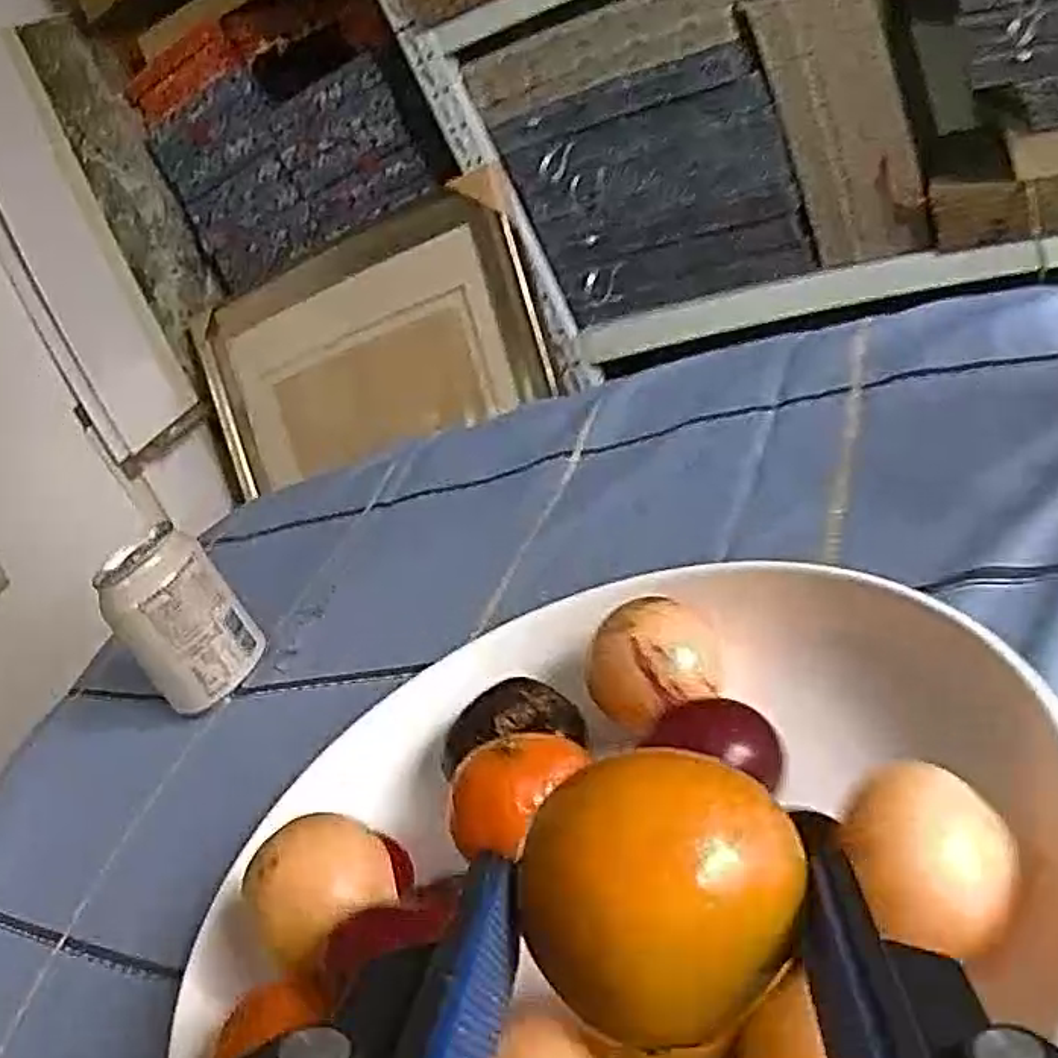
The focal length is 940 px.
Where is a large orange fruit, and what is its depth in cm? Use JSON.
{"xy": [662, 890], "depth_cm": 10.6}
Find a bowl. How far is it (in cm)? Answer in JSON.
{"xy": [1020, 709], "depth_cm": 21.6}
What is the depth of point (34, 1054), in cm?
29.1
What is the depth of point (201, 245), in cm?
145.3
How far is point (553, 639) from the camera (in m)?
0.321
